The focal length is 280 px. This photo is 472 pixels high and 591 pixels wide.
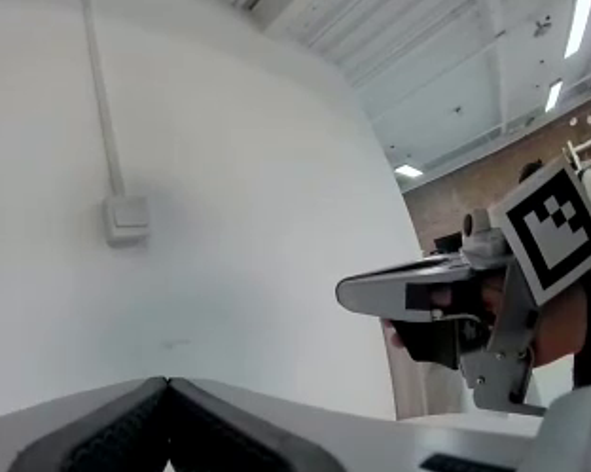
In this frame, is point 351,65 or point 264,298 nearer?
point 264,298

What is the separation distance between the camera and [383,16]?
6.338 ft

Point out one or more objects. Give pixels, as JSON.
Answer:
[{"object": "cable duct", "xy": [124, 217]}]

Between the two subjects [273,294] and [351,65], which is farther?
[351,65]

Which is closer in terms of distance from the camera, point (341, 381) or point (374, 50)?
point (341, 381)

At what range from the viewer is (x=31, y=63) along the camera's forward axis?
1.328ft

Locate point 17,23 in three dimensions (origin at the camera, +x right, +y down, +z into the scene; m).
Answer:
(-0.638, -0.584, 0.392)

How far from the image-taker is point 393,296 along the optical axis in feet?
0.745

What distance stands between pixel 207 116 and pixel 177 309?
1.922 ft

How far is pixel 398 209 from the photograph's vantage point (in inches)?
77.10

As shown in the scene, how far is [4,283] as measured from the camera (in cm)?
28.5

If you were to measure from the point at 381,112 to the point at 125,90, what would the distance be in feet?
10.670

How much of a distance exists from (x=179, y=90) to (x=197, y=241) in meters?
0.483

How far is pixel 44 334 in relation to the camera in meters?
0.317

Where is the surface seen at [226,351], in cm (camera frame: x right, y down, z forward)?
(-13.7, 25.6, 59.5)

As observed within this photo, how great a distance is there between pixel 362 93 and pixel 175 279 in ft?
9.429

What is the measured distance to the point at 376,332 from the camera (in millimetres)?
1193

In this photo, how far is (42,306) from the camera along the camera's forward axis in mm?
327
